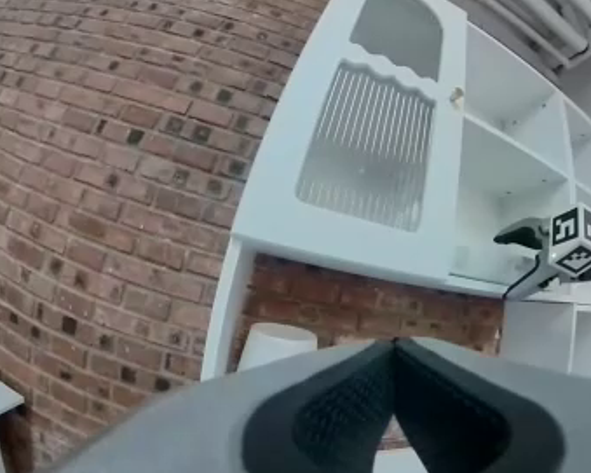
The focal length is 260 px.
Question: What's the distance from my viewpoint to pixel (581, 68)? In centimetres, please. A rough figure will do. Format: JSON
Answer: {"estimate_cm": 71}

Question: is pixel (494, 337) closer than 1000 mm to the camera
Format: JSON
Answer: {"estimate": true}

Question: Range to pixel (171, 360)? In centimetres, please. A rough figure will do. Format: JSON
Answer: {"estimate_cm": 60}

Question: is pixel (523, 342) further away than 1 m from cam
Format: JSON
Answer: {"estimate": false}

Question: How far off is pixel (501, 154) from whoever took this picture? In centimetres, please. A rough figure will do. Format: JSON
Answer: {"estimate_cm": 44}

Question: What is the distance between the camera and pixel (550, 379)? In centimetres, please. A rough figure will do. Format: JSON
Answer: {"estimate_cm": 4}

